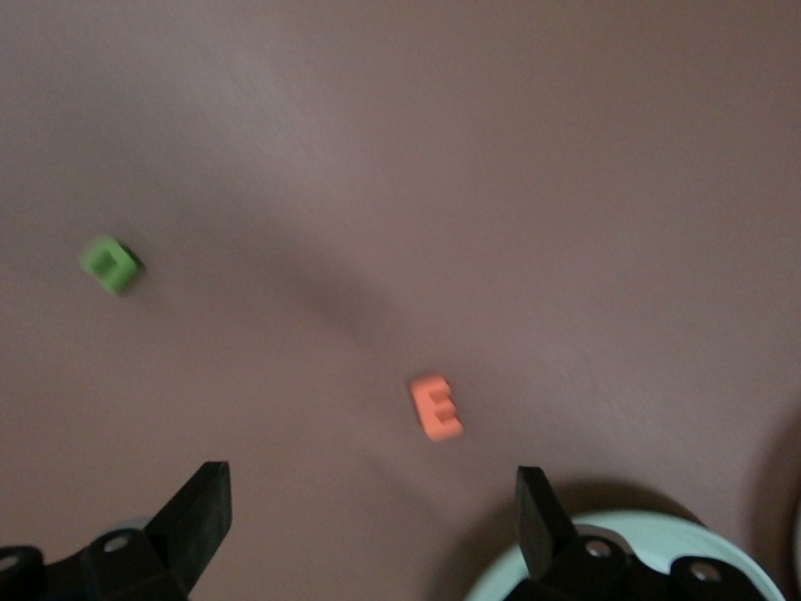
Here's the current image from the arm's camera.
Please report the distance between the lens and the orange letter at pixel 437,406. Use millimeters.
274 millimeters
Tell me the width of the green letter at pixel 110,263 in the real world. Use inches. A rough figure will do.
1 inch
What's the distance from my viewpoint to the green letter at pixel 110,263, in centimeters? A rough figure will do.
27 centimeters
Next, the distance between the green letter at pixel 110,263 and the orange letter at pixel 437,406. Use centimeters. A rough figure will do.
20 centimeters
